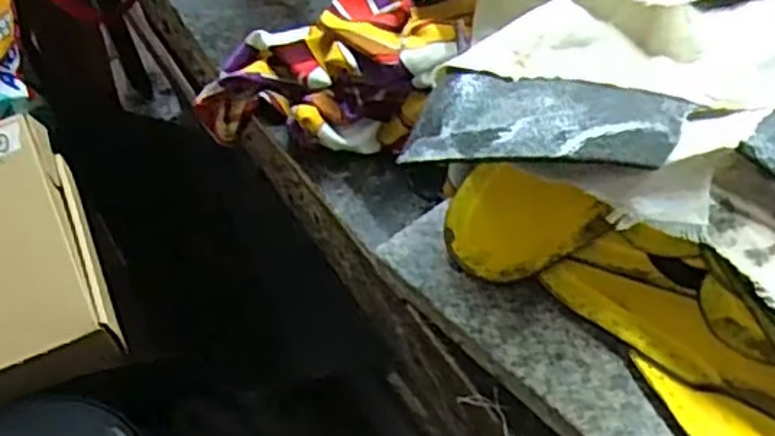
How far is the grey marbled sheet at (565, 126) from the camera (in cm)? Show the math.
Opposite edges: (421, 116), (683, 122)
Physical size ≈ 11.2 cm
Apparent size = √((683 - 421)² + (122 - 116)²) = 262 px
Focal length ≈ 820 px
Depth = focal length × physical size / apparent size = 820 × 11.2 / 262 = 35.1 cm
